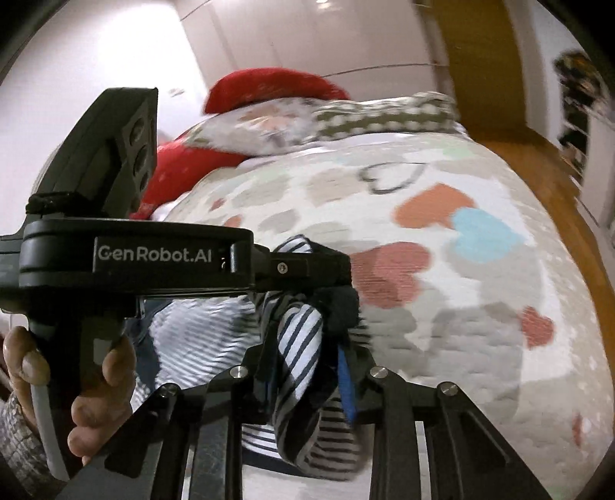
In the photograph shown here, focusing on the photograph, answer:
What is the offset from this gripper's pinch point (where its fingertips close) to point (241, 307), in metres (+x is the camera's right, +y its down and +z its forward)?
(-0.063, 0.005, 0.099)

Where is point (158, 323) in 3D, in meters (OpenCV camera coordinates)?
(-0.166, 0.066, 0.228)

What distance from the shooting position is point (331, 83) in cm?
76.5

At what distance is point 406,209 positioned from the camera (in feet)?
0.94

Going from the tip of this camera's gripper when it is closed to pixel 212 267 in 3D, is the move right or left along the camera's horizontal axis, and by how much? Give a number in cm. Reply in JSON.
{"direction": "left", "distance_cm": 2.6}

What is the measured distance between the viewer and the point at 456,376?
0.447 feet

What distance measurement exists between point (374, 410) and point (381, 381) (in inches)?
0.45

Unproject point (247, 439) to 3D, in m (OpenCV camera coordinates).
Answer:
(-0.040, 0.123, 0.131)

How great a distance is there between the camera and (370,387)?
0.238 feet

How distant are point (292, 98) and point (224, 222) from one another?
2.040ft

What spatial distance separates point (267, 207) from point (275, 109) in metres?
0.50

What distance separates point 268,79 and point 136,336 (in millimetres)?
849

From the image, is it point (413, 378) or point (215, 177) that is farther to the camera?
point (215, 177)

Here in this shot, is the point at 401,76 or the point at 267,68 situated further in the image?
the point at 401,76

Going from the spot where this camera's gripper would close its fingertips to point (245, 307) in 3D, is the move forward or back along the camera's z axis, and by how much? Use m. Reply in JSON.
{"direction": "forward", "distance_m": 0.098}

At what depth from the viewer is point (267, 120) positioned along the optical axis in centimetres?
63.8

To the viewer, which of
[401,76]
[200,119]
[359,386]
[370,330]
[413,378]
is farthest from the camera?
[200,119]

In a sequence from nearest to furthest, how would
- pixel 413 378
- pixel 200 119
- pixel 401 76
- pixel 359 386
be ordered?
pixel 359 386
pixel 413 378
pixel 401 76
pixel 200 119

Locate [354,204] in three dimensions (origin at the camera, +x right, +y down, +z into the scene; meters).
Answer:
(0.074, -0.091, 0.336)

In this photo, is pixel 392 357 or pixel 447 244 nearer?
pixel 392 357

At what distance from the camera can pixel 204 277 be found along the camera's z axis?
0.06 metres

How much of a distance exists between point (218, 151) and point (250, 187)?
32.6 centimetres

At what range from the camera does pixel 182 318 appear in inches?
8.85

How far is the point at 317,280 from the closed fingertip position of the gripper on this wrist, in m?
0.03

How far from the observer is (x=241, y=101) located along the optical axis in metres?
0.66

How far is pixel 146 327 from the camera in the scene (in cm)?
23.0

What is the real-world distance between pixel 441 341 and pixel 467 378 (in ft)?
0.13
